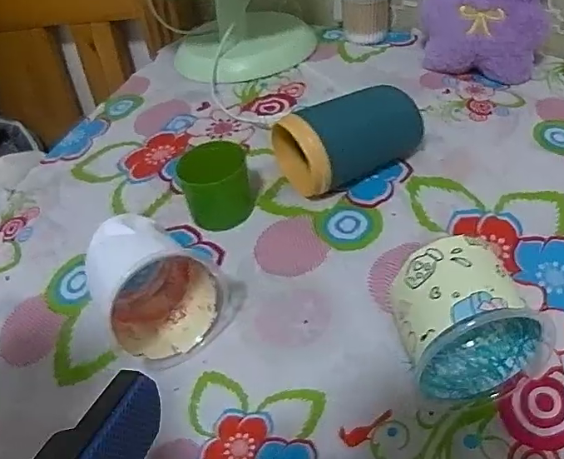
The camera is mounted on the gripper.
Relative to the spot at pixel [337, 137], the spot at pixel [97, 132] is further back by 15 cm.
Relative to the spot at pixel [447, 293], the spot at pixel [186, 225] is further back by 16 cm.
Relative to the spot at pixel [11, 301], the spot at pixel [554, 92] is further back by 11 cm.
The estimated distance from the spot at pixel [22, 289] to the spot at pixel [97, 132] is 21 cm.
